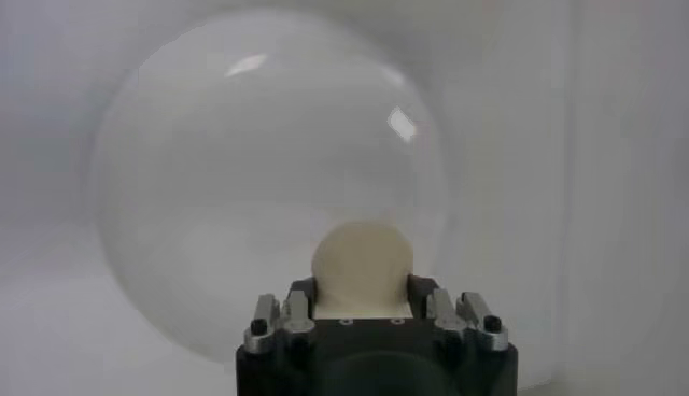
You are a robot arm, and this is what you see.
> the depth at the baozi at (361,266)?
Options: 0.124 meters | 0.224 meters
0.224 meters
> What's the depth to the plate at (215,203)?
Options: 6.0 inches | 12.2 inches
12.2 inches
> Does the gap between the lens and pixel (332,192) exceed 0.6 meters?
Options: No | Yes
No
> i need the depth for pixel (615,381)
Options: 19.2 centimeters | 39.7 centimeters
39.7 centimeters
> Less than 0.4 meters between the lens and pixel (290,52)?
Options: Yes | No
Yes
